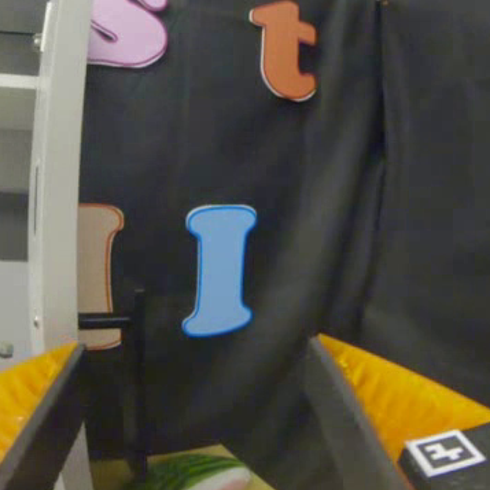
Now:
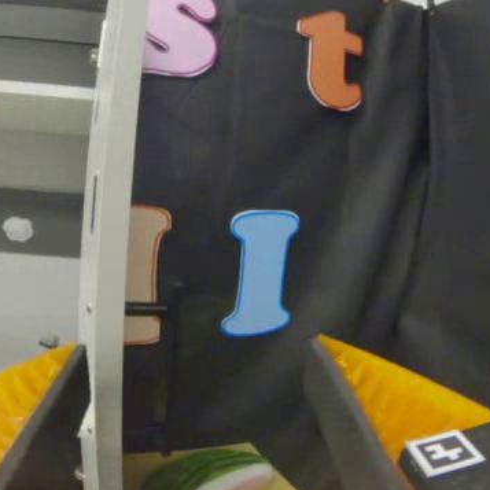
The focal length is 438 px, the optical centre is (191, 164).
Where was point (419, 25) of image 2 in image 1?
[372, 15]
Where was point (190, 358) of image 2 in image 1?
[155, 360]
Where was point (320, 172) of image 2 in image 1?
[276, 164]
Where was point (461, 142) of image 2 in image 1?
[419, 131]
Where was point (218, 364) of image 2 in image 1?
[184, 365]
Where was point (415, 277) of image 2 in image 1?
[376, 270]
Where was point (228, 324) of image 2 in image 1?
[189, 324]
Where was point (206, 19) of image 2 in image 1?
[156, 9]
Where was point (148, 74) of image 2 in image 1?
[95, 65]
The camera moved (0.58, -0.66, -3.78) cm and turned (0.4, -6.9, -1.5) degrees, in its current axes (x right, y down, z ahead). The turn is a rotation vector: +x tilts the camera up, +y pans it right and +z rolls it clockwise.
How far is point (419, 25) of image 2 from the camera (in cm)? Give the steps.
Match in image 1: (372, 15)
Lens distortion: too large to triangulate
Estimated depth ≈ 100.8 cm
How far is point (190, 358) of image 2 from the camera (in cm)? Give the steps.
Match in image 1: (155, 360)
Lens distortion: too large to triangulate
Estimated depth ≈ 84.9 cm
